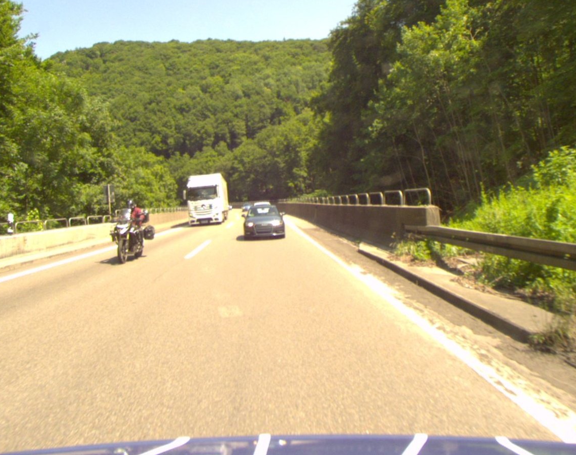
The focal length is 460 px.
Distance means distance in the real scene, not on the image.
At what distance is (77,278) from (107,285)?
176cm

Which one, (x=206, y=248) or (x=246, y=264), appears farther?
(x=206, y=248)

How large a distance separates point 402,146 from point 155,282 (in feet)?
155

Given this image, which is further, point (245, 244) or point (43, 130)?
point (43, 130)

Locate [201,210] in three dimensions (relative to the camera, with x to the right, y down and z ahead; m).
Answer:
(-6.81, -1.35, 34.90)

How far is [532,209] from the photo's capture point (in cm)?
990

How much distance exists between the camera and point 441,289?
23.5ft

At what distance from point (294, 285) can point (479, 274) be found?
10.4ft

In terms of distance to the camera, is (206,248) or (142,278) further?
(206,248)

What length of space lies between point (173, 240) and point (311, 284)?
14.2 meters

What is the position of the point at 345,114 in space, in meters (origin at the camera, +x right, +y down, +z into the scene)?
(7.62, -15.69, 63.96)

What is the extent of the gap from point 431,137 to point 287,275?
4612 centimetres

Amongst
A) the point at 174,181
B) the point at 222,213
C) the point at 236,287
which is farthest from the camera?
the point at 174,181

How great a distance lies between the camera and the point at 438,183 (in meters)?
57.2

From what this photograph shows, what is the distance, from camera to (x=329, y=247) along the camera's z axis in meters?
15.0

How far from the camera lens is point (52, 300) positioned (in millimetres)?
8485

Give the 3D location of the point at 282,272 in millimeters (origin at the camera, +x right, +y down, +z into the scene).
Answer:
(-162, 974, 10262)

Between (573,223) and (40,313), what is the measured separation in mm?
9184

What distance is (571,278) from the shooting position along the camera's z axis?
17.3 ft

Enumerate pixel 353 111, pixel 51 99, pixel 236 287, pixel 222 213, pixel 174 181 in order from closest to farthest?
pixel 236 287 → pixel 51 99 → pixel 222 213 → pixel 353 111 → pixel 174 181

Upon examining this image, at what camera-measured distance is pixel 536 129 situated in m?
45.9

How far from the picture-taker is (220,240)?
66.1 feet

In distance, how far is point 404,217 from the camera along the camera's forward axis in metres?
11.5
